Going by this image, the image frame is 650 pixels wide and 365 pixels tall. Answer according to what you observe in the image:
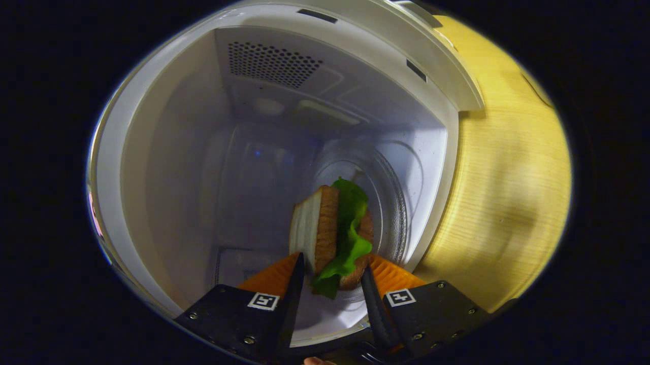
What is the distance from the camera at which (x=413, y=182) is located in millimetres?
124

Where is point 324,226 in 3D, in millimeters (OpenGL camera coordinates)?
(-1, -32, -109)

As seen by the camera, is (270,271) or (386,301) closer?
(386,301)

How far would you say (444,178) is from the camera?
10.8 cm

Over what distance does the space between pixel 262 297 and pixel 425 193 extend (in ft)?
0.461

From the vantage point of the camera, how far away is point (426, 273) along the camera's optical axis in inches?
5.07

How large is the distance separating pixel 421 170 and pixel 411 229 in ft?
0.188

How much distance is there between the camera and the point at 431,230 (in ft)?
0.396

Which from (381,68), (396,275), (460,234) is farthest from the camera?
(460,234)

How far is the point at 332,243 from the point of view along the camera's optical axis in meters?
0.105

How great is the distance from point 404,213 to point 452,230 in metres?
0.063

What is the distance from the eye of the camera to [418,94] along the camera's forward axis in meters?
0.075

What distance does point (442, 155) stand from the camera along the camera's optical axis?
0.104m

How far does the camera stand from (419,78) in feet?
0.229

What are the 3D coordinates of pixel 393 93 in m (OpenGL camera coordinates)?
(0.042, 0.065, -0.080)

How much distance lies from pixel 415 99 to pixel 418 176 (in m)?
0.072

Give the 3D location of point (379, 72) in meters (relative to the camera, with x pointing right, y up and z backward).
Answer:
(0.028, 0.068, -0.062)

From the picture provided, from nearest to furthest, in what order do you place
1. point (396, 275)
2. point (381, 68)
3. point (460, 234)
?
point (381, 68), point (396, 275), point (460, 234)

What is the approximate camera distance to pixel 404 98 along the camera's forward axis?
8.0 cm

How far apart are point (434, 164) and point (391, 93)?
0.237ft

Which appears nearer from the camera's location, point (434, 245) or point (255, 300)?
point (255, 300)

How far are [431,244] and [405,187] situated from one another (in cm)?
8.2

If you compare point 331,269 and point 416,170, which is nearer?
point 331,269
